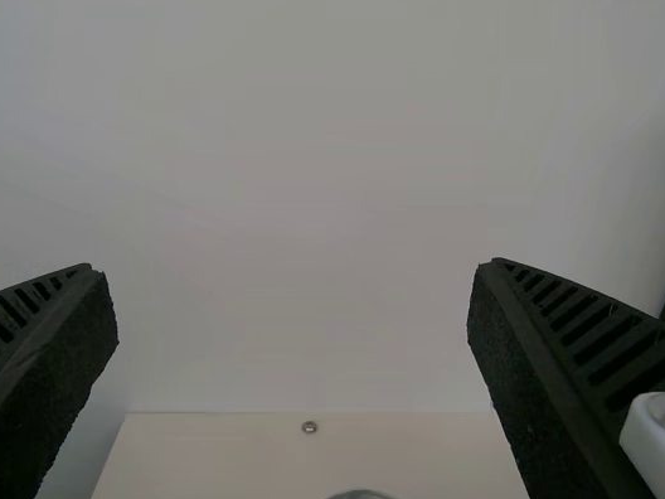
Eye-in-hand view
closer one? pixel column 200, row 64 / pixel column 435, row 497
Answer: Pixel column 200, row 64
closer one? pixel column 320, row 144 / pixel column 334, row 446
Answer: Pixel column 320, row 144
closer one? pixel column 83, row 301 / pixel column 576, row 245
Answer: Pixel column 83, row 301
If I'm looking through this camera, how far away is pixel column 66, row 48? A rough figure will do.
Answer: 32 cm
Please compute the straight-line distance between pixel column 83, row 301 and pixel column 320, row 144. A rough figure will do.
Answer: 28 cm
